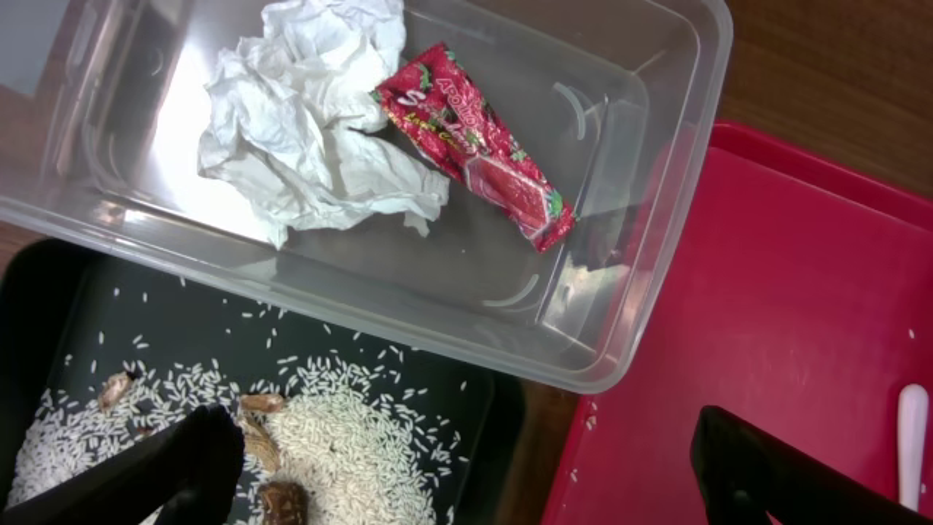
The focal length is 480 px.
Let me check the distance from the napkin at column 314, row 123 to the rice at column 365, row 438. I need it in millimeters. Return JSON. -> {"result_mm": 183}
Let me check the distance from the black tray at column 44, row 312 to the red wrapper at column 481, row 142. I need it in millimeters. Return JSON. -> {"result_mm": 257}
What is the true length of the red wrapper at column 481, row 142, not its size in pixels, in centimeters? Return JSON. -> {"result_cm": 13.5}
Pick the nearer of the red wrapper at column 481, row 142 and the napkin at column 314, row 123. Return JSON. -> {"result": "napkin"}
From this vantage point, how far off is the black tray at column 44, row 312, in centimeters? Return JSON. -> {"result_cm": 25.2}
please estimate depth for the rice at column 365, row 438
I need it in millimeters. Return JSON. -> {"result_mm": 285}
